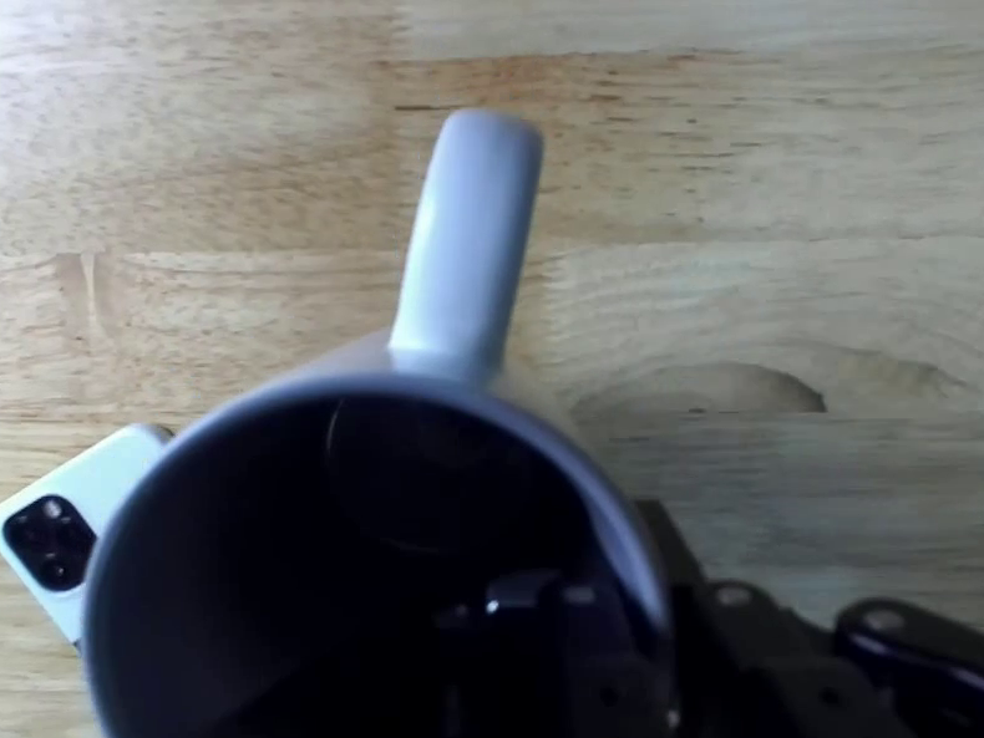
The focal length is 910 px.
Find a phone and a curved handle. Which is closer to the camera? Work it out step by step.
Phone: pixel (49, 520), depth ≈ 30.3 cm
Curved handle: pixel (475, 207), depth ≈ 14.5 cm
Comparison: 14.5 < 30.3
Closer: curved handle
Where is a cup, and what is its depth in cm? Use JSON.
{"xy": [392, 477], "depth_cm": 24.9}
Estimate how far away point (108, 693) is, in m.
0.14
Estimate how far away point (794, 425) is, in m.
0.28
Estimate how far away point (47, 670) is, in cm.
33.4
